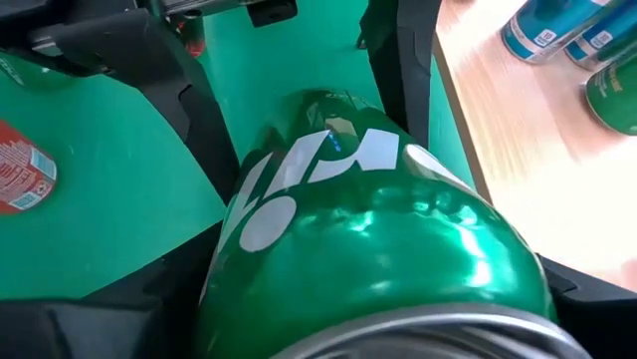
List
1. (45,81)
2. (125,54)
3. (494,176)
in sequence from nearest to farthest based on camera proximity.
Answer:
(125,54), (494,176), (45,81)

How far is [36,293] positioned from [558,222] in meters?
0.420

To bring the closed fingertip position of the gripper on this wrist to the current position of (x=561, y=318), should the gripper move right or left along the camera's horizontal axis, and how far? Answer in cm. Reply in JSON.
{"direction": "right", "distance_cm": 3.4}

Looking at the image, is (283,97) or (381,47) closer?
(381,47)

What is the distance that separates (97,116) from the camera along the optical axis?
338 millimetres

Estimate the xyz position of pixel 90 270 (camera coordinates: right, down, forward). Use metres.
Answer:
(-0.201, 0.084, 0.284)

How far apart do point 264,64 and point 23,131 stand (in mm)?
261

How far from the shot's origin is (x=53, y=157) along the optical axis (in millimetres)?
313

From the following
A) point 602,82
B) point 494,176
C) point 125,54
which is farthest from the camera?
point 602,82

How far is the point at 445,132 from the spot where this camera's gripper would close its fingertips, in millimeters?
360

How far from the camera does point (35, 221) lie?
0.949 ft

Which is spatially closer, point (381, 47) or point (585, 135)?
point (381, 47)

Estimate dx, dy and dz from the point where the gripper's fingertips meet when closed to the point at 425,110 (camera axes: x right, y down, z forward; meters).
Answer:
(0.029, -0.043, 0.009)

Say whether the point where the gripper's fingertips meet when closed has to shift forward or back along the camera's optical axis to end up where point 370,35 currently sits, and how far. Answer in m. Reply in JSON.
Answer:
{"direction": "forward", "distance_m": 0.031}

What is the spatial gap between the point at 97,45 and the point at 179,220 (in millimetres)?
248

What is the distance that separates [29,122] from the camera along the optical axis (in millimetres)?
321

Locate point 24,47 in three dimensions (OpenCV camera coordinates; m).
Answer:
(-0.094, -0.042, 0.103)

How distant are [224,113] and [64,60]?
25.5 cm

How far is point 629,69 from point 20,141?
48.4 centimetres

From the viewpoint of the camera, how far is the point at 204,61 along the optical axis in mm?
393

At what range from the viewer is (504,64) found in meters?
0.285

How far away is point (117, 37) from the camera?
9.3cm

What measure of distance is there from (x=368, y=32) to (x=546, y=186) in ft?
0.644

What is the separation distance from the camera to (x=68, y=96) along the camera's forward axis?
33.9cm

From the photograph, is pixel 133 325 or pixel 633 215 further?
pixel 633 215

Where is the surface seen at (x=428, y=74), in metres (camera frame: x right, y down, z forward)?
(0.040, -0.036, 0.115)

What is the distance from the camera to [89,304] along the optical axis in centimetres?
4.1
